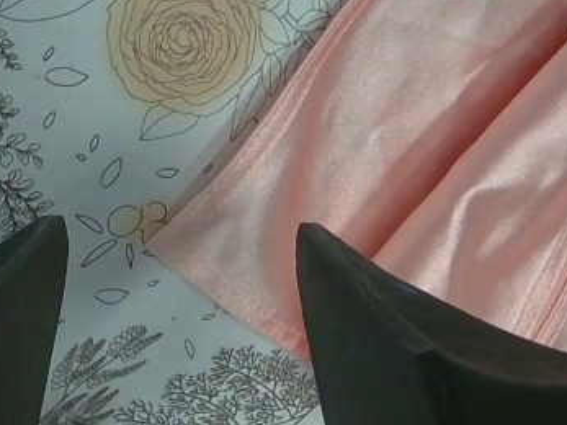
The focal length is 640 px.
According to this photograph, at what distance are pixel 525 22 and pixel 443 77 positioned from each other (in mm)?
30

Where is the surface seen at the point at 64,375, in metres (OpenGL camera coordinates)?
(-0.062, -0.047, -0.180)

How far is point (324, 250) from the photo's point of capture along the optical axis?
0.125 metres

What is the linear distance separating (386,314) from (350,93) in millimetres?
98

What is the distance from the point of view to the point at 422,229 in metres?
0.198

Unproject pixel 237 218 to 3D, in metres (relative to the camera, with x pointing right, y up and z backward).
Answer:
(-0.013, -0.001, -0.179)

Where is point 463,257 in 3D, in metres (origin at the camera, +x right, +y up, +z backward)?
(0.055, -0.013, -0.210)

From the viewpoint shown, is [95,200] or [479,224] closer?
[95,200]

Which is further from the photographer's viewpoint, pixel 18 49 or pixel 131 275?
pixel 131 275

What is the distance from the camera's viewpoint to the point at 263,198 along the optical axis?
18.1 centimetres

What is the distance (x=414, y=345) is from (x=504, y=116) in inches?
5.32

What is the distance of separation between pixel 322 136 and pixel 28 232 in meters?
0.088

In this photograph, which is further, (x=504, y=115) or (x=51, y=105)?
(x=504, y=115)

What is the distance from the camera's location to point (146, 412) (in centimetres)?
19.7

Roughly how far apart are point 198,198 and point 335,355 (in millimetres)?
71

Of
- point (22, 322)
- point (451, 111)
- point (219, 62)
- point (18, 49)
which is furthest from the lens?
point (451, 111)

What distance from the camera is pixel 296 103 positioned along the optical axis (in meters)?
0.174

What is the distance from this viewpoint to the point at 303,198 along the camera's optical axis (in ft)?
0.615

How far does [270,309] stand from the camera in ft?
0.632

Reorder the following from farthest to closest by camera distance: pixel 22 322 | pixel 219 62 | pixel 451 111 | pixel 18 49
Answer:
1. pixel 451 111
2. pixel 219 62
3. pixel 18 49
4. pixel 22 322

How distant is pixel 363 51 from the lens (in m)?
0.176

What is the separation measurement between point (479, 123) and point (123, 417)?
141 millimetres

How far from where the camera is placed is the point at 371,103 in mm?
184
